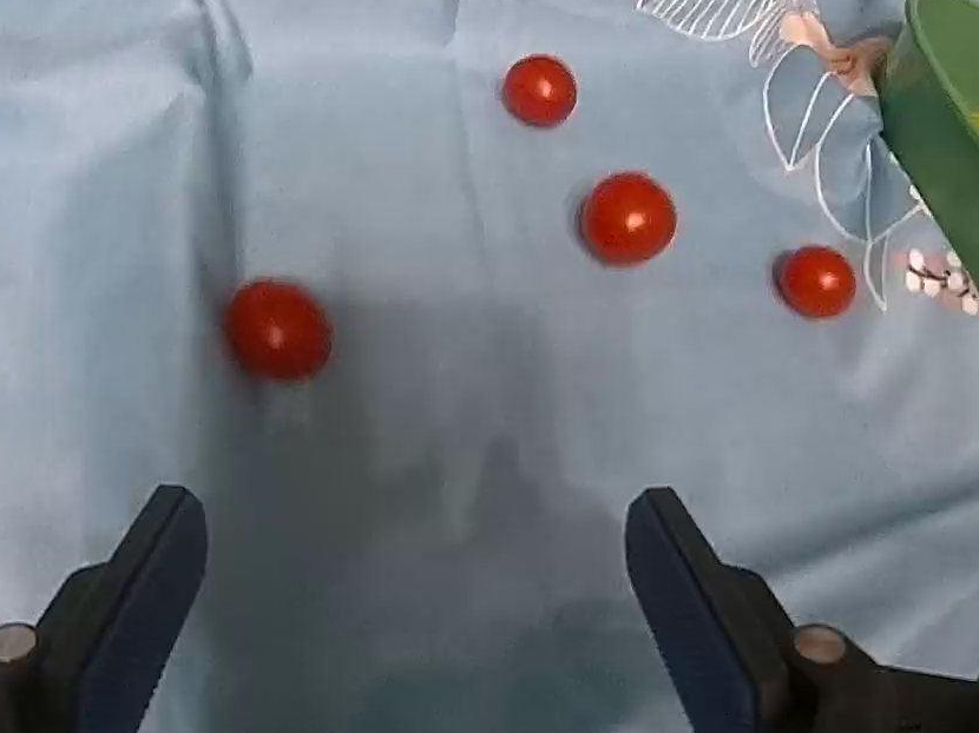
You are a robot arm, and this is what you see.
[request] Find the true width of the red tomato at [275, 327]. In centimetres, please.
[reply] roughly 2.8 cm
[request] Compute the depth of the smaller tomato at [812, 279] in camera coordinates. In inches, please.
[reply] roughly 9.2 in
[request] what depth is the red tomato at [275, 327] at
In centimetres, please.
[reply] roughly 18.6 cm
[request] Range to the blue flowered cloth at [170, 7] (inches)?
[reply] roughly 8.9 in
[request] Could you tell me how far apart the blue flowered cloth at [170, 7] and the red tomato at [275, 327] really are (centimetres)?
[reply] roughly 12.9 cm
